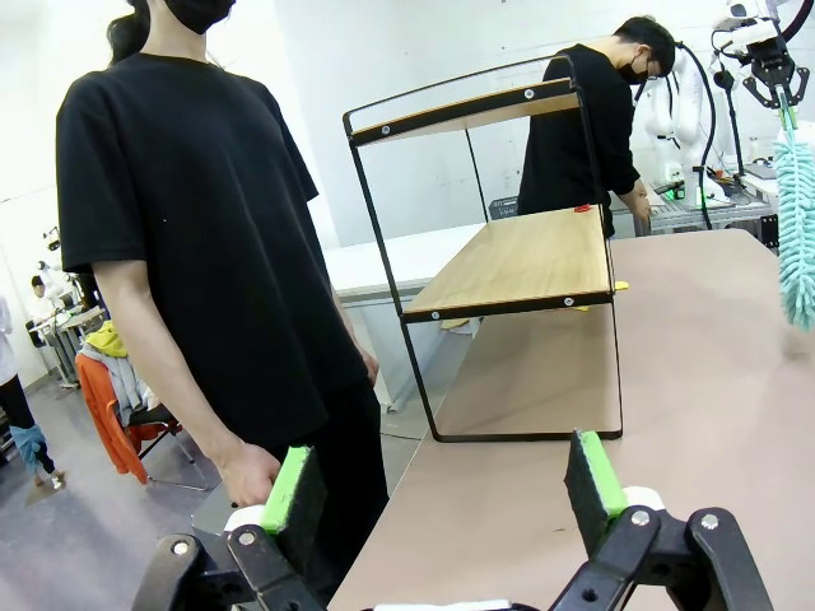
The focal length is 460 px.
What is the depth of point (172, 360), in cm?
54.2
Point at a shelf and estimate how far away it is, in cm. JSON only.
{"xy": [522, 260], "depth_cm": 51.4}
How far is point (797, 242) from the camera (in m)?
0.412
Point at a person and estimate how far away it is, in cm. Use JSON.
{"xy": [192, 192], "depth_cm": 53.7}
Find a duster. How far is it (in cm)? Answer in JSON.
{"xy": [797, 215], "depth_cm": 42.0}
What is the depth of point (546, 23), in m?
2.996
